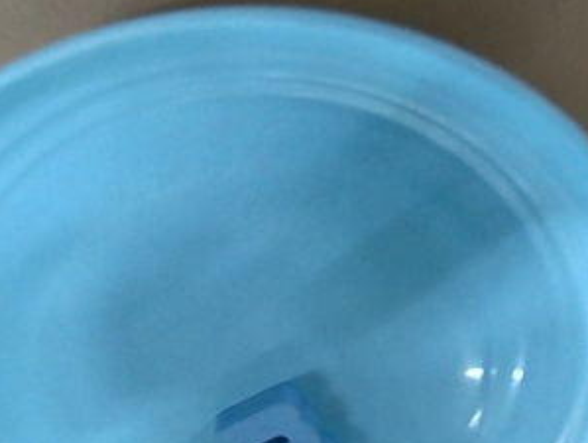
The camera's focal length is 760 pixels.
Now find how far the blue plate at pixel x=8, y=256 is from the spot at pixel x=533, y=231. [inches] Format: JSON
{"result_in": 4.7}
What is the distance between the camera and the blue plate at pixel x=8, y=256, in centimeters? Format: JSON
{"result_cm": 17.5}
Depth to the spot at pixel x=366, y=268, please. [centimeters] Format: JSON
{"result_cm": 18.3}
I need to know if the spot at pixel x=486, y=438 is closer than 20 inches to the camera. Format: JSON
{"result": true}
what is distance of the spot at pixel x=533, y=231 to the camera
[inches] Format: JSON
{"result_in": 6.8}
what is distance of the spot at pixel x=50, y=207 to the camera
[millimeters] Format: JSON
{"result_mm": 171}
